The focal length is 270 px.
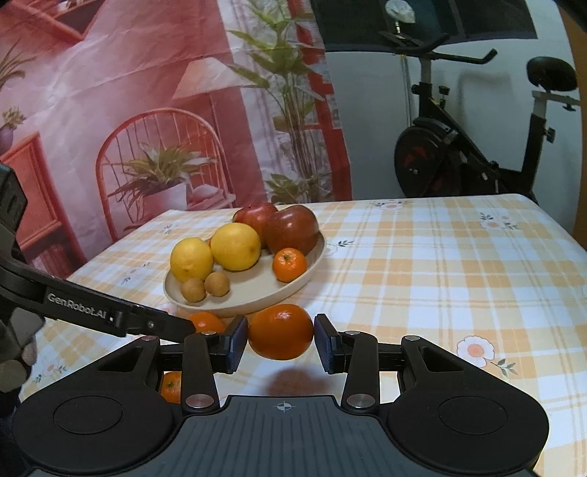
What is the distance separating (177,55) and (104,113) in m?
0.281

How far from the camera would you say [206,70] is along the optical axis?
690 mm

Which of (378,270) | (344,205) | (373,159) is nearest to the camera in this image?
(378,270)

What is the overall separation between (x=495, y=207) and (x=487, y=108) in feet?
3.479

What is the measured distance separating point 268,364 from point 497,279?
0.227 metres

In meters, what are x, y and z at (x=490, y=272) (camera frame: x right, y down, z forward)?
(0.208, 0.015, 0.215)

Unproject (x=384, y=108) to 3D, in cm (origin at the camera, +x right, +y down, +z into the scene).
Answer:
(59.2, -85.6, 133.7)

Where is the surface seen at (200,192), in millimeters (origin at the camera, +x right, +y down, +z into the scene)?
(-259, -205, 830)

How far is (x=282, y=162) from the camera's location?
933mm

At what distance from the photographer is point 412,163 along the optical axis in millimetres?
1229

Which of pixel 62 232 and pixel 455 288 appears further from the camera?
pixel 62 232

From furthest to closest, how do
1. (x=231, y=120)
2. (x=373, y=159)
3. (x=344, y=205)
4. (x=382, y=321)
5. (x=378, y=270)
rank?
(x=373, y=159) > (x=231, y=120) > (x=344, y=205) > (x=378, y=270) > (x=382, y=321)

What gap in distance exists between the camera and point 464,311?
188 millimetres

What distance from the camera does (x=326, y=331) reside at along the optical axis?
0.112m

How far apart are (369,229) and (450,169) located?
980 mm

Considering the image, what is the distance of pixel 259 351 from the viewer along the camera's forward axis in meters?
0.137

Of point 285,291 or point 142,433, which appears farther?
point 285,291

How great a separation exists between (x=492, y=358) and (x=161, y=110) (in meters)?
0.895

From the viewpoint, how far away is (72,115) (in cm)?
53.7

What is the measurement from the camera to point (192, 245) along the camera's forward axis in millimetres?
310

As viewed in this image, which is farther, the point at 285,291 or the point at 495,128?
the point at 495,128

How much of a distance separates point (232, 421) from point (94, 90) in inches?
35.16

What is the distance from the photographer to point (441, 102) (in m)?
0.909
